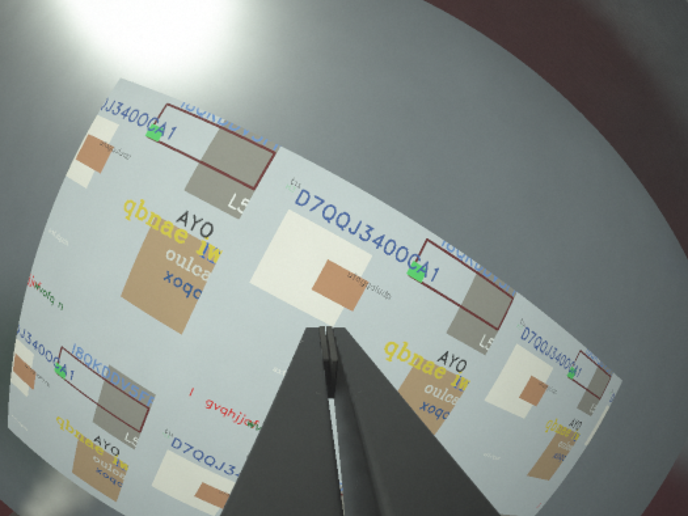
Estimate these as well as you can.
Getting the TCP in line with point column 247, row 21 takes 0.04 metres left and 0.17 metres up.
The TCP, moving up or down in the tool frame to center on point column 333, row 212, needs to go 0.04 metres up.
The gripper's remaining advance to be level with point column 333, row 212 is 0.06 metres.
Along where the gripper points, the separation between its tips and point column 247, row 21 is 0.09 metres.
